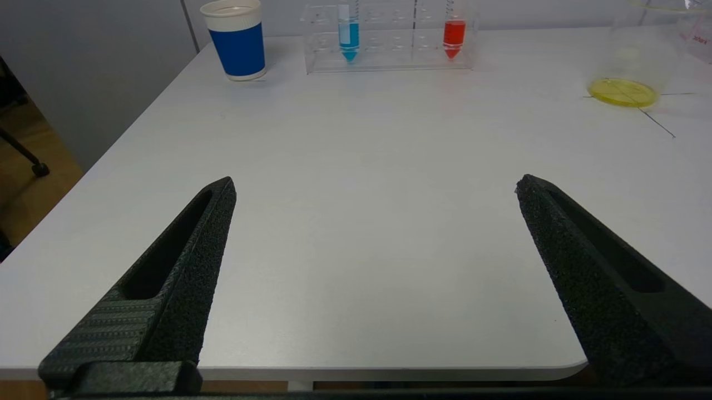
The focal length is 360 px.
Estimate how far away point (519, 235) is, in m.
0.280
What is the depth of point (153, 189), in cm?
34.3
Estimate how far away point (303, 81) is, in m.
0.504
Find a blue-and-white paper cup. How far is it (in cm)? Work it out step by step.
Location: (233, 43)
Edge pixels: (214, 41), (262, 38)
Apparent span = √((262 − 214)² + (41 − 38)²) = 48 px
Real span ≈ 6.4 cm
Depth = focal length × real span / apparent span = 360 × 6.4 / 48 = 48.0 cm
